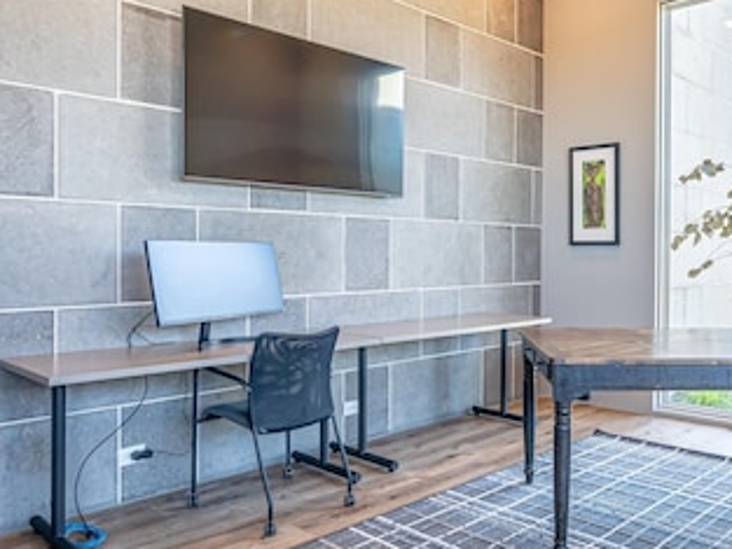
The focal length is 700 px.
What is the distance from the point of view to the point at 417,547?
105 inches

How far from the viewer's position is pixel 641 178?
4.67 metres

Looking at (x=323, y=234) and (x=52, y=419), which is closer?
(x=52, y=419)

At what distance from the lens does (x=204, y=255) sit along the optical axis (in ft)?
10.9

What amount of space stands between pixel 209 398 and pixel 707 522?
2358 millimetres

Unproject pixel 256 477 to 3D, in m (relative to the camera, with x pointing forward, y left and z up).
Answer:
(3.64, 0.53, -1.02)

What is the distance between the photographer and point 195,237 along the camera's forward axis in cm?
349

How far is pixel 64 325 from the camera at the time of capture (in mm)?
3127

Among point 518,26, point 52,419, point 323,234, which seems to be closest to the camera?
point 52,419

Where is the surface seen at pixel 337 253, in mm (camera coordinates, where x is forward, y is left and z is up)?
(4060, 140, 124)

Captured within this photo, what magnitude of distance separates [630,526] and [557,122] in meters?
3.32

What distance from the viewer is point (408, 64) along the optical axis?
4.38 metres

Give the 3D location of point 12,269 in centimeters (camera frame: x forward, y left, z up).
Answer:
(299, 137, 2)

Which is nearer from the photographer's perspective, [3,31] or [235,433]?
[3,31]

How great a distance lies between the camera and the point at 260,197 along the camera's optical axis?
3722 mm

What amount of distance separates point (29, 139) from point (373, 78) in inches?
72.4

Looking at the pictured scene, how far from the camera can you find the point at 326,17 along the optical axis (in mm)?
3958

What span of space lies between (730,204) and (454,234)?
178cm

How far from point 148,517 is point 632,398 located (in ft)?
10.4

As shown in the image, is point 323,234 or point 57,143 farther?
point 323,234

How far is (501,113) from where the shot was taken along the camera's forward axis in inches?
195

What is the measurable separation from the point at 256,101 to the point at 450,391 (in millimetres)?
2274

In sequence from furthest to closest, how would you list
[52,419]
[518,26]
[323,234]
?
[518,26]
[323,234]
[52,419]
